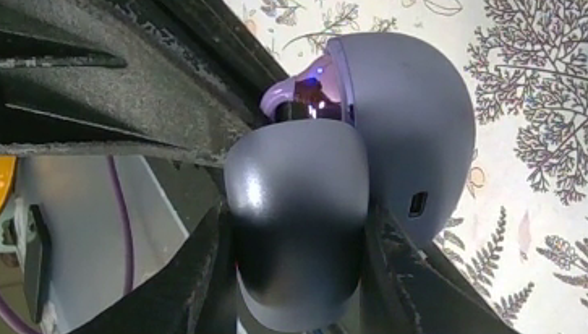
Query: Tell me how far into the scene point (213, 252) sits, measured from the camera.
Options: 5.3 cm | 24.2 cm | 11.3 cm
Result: 11.3 cm
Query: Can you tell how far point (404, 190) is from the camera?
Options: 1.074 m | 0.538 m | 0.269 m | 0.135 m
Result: 0.135 m
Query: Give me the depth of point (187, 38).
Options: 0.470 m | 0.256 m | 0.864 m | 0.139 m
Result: 0.139 m
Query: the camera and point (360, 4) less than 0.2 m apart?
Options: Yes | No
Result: No
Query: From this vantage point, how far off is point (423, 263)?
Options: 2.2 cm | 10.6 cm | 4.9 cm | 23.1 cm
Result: 10.6 cm
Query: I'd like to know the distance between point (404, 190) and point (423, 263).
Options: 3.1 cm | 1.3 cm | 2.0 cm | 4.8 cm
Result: 3.1 cm
